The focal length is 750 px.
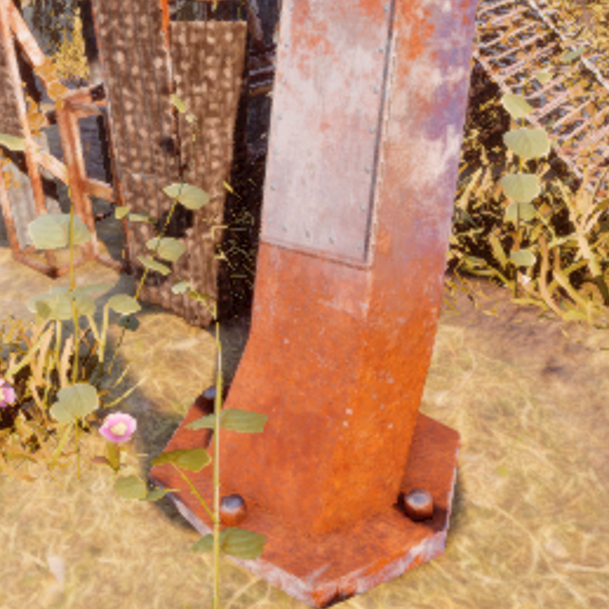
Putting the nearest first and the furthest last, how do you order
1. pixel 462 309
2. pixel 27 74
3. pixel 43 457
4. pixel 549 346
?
pixel 43 457
pixel 549 346
pixel 462 309
pixel 27 74

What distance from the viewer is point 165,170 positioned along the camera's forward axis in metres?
7.78

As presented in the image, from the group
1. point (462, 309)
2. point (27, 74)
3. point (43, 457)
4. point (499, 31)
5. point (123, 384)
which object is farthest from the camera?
point (499, 31)

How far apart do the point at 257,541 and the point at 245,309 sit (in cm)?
530

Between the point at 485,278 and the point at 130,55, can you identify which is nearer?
the point at 130,55

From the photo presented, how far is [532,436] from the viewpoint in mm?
7692

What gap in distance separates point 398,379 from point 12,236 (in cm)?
685

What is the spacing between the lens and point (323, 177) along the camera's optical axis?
6.12m

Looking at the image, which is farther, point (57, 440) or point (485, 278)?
point (485, 278)

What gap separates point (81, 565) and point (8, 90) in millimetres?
5947

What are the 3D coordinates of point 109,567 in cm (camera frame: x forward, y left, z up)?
(613, 161, -210)

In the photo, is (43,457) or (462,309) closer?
(43,457)

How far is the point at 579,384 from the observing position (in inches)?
322

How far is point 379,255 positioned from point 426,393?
8.65 feet

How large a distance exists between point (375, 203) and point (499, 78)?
576 centimetres

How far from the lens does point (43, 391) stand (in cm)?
731

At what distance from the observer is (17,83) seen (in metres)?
8.90

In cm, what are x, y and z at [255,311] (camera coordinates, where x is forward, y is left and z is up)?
(670, 48, -4)

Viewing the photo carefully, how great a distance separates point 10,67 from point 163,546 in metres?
6.08

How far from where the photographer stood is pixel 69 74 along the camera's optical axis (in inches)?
733

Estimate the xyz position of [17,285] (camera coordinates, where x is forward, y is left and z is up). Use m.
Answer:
(10.26, 4.13, 0.27)

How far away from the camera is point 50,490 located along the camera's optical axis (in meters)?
6.56

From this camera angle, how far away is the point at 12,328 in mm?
8229
